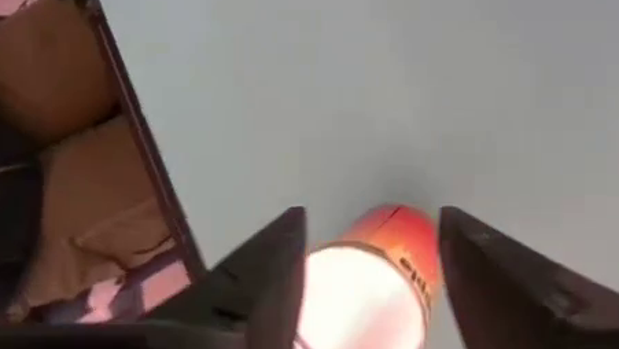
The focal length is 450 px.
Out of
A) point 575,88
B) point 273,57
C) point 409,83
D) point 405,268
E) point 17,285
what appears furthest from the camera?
point 17,285

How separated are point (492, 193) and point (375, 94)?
0.093 m

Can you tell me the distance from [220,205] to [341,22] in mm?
160

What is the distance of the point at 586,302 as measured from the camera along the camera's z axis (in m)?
0.061

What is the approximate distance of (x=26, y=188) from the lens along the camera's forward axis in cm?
53.2

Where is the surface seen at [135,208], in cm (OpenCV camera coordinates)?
(-19.9, 3.8, 53.1)

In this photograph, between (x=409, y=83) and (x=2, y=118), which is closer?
(x=409, y=83)

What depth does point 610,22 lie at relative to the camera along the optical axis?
22.1 centimetres

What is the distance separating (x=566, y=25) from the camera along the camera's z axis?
0.230 metres

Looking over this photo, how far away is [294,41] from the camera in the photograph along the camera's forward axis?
302mm

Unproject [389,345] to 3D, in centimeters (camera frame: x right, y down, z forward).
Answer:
(3.5, 7.4, 19.6)

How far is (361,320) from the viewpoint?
0.200 m

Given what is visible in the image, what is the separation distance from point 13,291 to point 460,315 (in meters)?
0.578

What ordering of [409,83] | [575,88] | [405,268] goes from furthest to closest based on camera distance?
[409,83] → [575,88] → [405,268]

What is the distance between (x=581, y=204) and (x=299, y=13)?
20.9 centimetres

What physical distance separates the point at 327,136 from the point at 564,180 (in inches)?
5.75

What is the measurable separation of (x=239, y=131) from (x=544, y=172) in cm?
20.4

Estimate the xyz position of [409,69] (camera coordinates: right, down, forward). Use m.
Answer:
(0.062, -0.065, 0.270)

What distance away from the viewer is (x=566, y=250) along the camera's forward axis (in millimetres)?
243

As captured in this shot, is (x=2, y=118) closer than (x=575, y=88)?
No

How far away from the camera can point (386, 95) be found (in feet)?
0.914

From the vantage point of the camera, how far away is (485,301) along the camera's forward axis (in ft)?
0.260

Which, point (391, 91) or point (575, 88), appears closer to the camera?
point (575, 88)
